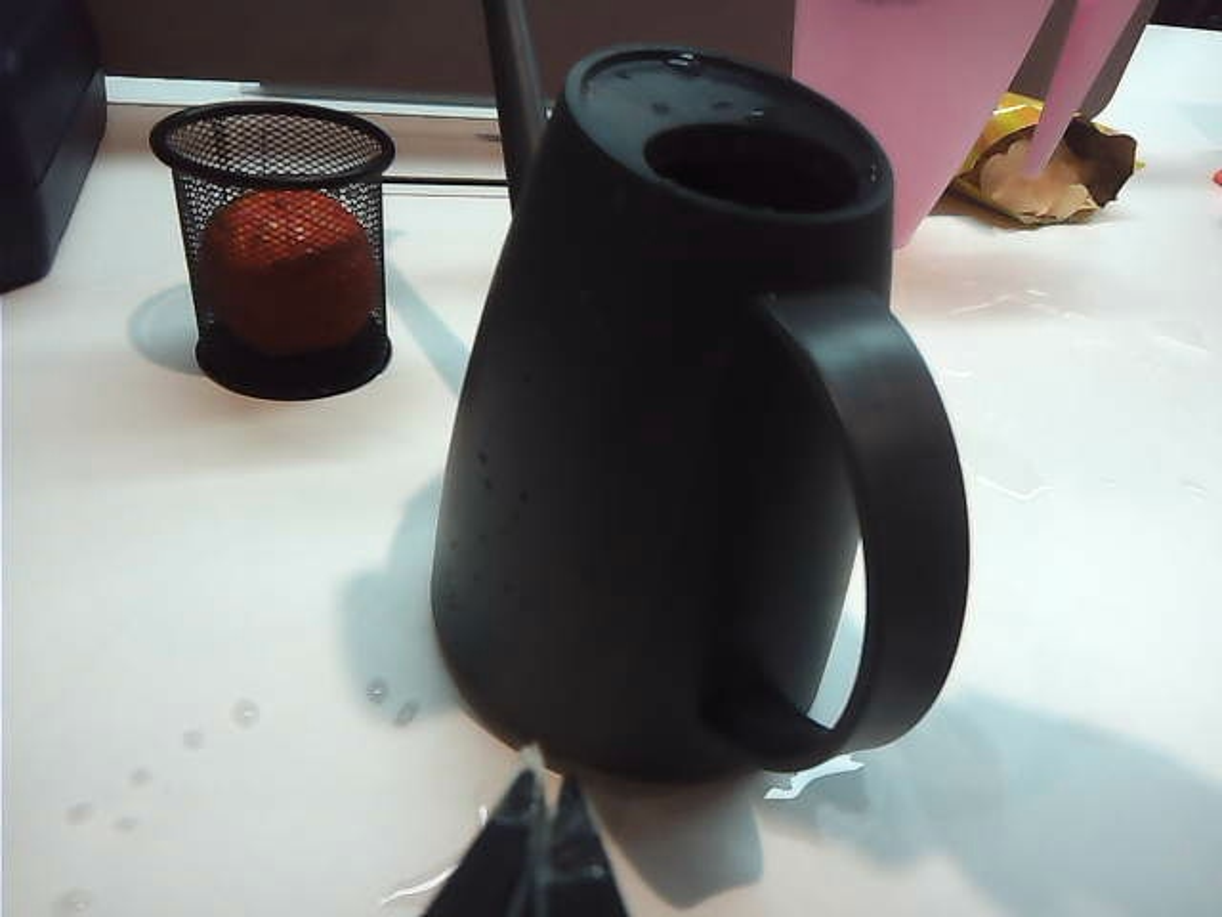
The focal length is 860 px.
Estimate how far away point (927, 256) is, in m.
0.586
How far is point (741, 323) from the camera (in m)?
0.180
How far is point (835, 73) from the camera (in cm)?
53.2
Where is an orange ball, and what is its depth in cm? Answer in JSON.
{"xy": [289, 249], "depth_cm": 33.8}
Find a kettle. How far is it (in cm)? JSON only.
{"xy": [650, 438], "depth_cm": 19.5}
